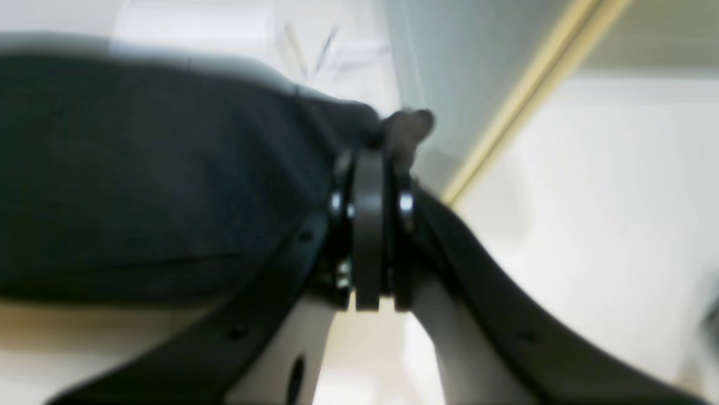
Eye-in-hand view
In camera coordinates, pixel 650,309 has a depth of forty-three centimetres.
The Euclidean distance from pixel 669,319 to pixel 358,395 measures forty-one centimetres.
The distance between the lens and pixel 708,153 is fifty-five centimetres.
Behind pixel 669,319, at a greater camera distance, sits pixel 615,61, by seventeen centimetres.
Seen from the camera, pixel 706,374 lies at a depth of forty centimetres.
Measured in 3D, the distance from pixel 708,153 to pixel 615,61 is twenty-one centimetres.
Along the camera's viewing axis, pixel 595,95 is fifty-eight centimetres out.
The z-distance from the camera to pixel 358,395 is thirty-seven centimetres.
